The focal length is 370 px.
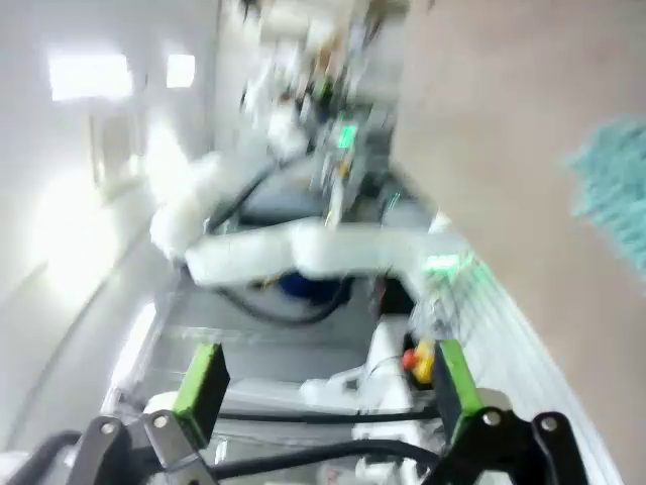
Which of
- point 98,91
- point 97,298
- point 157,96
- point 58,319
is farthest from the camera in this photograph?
point 157,96

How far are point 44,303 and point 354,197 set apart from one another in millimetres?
2140

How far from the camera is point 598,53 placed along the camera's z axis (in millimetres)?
243

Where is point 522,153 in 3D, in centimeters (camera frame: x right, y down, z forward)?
(24.6, -12.0, 39.5)

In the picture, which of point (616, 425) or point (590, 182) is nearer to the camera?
point (616, 425)

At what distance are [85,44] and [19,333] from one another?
6.273 feet

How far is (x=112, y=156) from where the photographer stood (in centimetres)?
256.5

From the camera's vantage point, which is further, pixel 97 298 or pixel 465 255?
pixel 97 298

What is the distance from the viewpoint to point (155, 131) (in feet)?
11.13

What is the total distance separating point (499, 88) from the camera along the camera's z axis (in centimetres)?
43.7

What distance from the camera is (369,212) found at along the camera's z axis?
2.59m

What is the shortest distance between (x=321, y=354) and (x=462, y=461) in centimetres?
388.2

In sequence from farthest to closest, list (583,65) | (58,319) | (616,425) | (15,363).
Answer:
(58,319)
(15,363)
(583,65)
(616,425)

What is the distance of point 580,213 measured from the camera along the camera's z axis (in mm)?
296

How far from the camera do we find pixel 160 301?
3.89 metres

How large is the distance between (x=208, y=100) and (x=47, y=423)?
4.72 metres

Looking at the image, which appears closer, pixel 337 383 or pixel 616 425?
pixel 616 425

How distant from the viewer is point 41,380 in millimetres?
1699

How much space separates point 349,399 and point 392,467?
0.922 feet

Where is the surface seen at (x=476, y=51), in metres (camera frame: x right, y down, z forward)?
(0.244, -0.316, 0.485)

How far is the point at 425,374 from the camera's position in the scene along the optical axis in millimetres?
886

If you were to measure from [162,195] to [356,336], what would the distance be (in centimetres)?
273.4

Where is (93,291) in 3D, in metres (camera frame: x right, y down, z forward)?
(-1.760, 0.316, 2.405)
